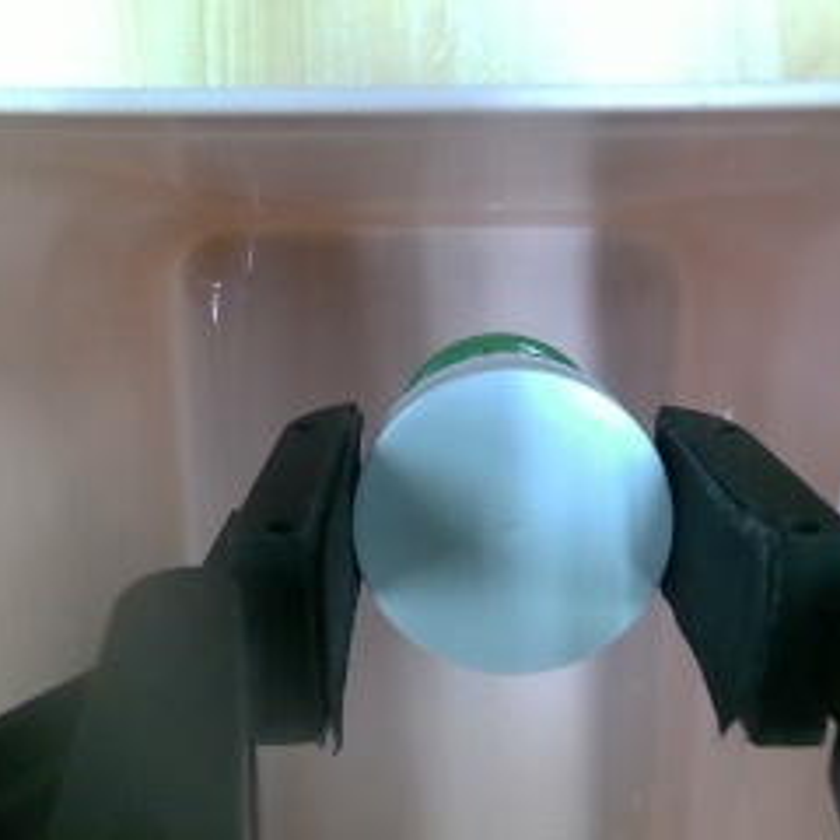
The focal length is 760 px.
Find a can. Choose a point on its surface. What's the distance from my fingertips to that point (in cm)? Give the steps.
Where the fingertips would meet: at (500, 463), depth ~ 11.2 cm
Can: at (516, 530), depth ~ 9.0 cm
Forward = object depth - fingertip depth = 9.0 - 11.2 = -2.2 cm
Right of the fingertips ~ 0.0 cm
Down from the fingertips ~ 0.7 cm
Total distance = sqrt(forward**2 + right**2 + down**2) = sqrt((-2.2)**2 + 0.0**2 + 0.7**2) = 2.3 cm
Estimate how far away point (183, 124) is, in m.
0.097
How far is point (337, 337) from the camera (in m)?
0.219
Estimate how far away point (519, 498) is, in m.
0.089
